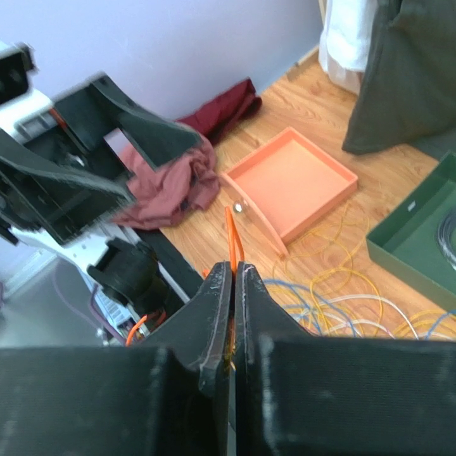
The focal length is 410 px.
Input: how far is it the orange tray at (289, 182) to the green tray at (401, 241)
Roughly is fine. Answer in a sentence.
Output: The 3D distance between the orange tray at (289, 182) and the green tray at (401, 241) comes to 22 cm.
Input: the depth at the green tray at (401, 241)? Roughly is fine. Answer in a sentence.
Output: The image puts the green tray at (401, 241) at a depth of 59 cm.
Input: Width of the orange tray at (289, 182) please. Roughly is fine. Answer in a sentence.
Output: The estimated width of the orange tray at (289, 182) is 18 cm.
